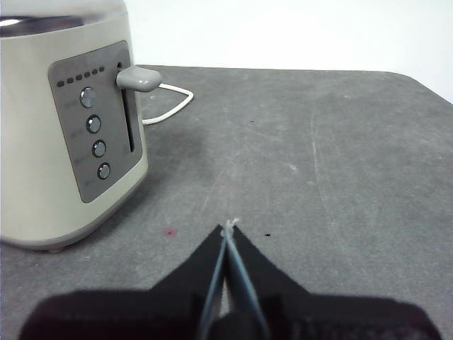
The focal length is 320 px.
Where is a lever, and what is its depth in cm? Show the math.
Position in the image: (134, 78)
Opposite edges: (117, 75), (160, 82)
Size in pixels = √((160 − 117)² + (82 − 75)²) = 44 px
Real size ≈ 3.2 cm
Distance = focal length × real size / size in pixels = 320 × 3.2 / 44 = 23.3 cm
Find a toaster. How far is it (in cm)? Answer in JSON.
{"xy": [74, 161], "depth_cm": 22.7}
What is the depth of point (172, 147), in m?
0.41
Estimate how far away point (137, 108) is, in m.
0.28
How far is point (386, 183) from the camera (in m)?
0.36
